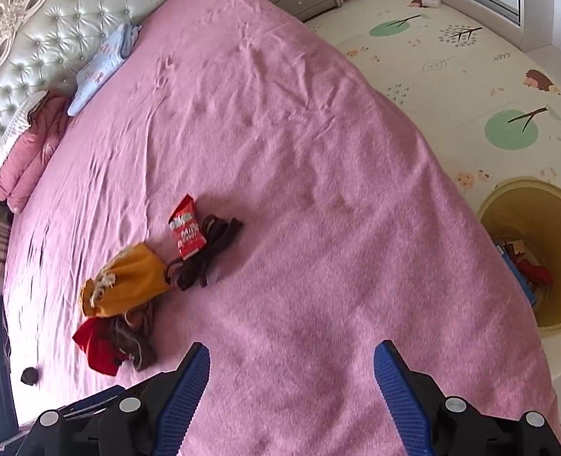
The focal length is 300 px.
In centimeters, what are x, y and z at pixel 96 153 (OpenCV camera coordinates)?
(-52.7, -23.3, 72.3)

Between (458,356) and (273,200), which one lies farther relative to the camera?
(273,200)

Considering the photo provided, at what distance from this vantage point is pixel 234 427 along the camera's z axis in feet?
0.809

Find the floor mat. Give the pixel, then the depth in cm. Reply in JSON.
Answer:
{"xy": [462, 61], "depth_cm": 85.8}

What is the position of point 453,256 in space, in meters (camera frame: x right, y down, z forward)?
(0.148, 0.020, 0.223)

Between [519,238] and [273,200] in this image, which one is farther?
[519,238]

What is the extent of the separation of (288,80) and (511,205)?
0.487 meters

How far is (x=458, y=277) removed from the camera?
21.4 centimetres

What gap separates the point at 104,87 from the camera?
1.085 meters

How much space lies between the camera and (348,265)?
0.261 meters

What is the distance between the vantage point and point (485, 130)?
73.7 centimetres

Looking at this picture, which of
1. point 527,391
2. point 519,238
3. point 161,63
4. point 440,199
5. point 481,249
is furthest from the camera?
point 161,63

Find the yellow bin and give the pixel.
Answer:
(549, 255)

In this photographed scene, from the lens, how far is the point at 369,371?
21.8 cm

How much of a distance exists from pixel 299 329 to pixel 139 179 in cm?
42.1

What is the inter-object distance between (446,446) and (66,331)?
0.706 meters

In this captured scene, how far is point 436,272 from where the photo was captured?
225mm

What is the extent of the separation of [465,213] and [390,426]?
19.7 centimetres

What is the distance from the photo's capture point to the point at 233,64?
19.72 inches
